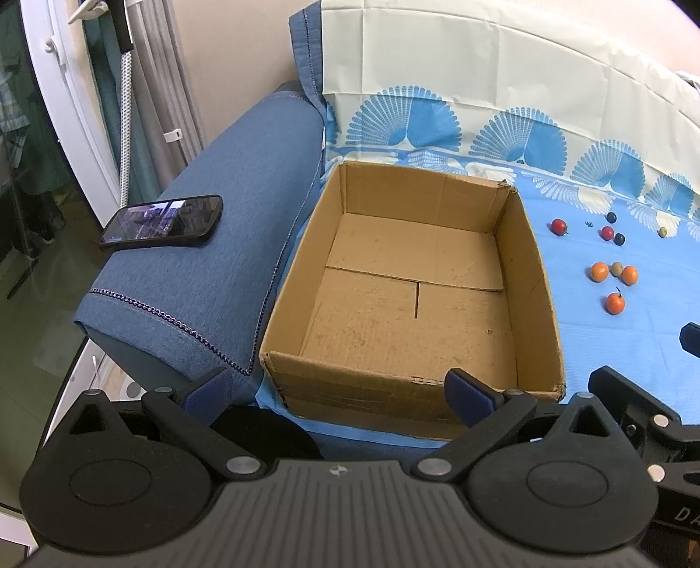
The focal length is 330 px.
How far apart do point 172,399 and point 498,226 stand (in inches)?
20.68

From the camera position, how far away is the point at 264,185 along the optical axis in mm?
436

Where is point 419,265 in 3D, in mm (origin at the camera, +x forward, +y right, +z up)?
(471, 116, 38)

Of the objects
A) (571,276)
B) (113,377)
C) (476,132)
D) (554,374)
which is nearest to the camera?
(554,374)

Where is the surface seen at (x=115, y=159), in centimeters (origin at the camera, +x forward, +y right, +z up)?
(71.8, -65.2, 38.3)

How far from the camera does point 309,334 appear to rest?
0.399 metres

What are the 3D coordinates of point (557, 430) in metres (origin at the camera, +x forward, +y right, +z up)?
(0.066, 0.057, -0.036)

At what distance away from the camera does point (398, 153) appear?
721 mm

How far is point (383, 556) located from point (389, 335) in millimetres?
364

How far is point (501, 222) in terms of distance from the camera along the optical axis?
479mm

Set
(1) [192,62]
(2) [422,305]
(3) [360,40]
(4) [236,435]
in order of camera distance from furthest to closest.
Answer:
(1) [192,62] > (3) [360,40] > (2) [422,305] > (4) [236,435]

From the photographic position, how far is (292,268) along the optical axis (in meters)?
0.333

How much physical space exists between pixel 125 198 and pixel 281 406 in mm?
643

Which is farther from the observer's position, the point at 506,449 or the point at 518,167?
the point at 518,167

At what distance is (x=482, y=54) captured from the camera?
1.734 feet

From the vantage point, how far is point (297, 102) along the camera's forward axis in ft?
2.100

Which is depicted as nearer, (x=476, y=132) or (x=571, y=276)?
(x=571, y=276)

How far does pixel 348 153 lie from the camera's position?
0.732 m

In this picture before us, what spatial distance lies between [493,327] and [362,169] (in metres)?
0.302

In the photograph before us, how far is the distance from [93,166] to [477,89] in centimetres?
112.1

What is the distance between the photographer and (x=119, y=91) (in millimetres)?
547

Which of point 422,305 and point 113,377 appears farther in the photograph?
point 113,377

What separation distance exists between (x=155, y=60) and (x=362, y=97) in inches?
23.85
